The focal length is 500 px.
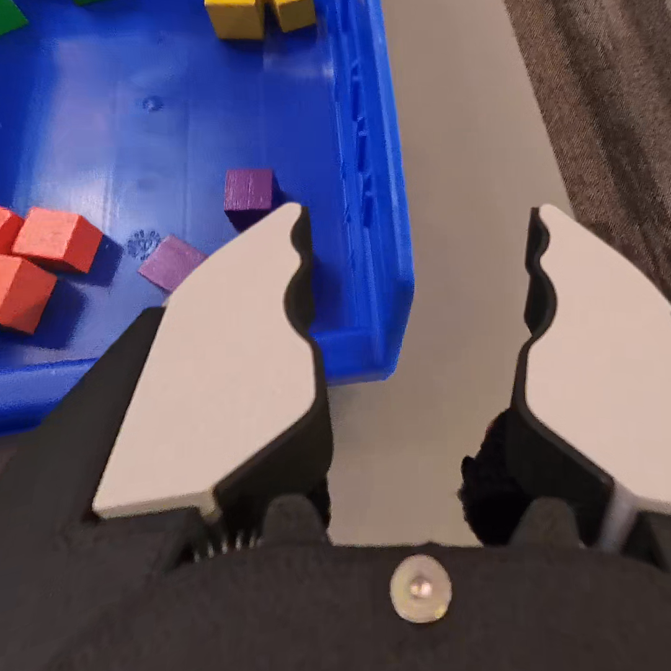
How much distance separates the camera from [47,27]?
0.266 m

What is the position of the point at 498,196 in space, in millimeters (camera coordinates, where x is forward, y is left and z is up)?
(235, -85, 72)

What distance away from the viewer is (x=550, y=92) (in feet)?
4.254

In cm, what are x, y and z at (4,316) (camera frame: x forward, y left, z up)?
(21.6, 12.0, 1.2)

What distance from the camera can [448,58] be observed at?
252 mm

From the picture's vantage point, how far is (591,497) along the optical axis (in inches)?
2.57

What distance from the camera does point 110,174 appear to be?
24.9 cm

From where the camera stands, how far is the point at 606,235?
1210 mm

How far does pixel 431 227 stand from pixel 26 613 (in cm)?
20.5

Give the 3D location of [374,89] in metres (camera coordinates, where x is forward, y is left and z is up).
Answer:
(0.141, -0.013, 0.076)

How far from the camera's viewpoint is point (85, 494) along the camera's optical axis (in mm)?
72

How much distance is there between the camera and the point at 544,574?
53 mm

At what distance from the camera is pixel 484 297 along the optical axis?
0.227 m
